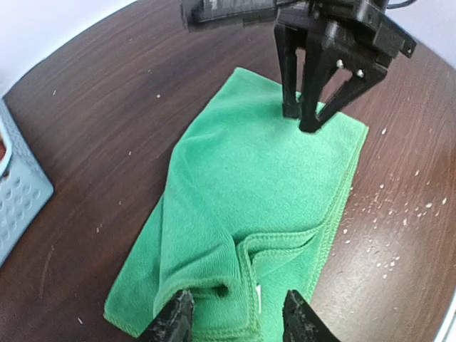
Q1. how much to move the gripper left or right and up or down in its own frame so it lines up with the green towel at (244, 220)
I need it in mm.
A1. 6 mm right; 20 mm down

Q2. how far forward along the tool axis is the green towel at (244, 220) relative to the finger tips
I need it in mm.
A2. 93 mm

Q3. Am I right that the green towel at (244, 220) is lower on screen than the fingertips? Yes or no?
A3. no

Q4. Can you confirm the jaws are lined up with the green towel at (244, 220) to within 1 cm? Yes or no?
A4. no

